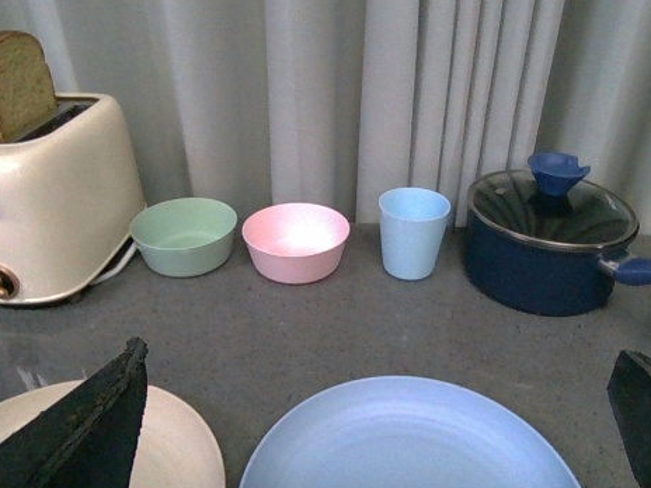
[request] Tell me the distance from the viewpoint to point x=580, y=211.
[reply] 54.5 cm
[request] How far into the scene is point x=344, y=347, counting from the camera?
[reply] 50.5 cm
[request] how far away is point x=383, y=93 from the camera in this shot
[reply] 60.5 cm
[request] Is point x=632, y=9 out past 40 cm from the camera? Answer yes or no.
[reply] yes
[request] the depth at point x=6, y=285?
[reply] 50.6 cm
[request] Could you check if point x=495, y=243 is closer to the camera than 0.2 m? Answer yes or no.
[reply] no
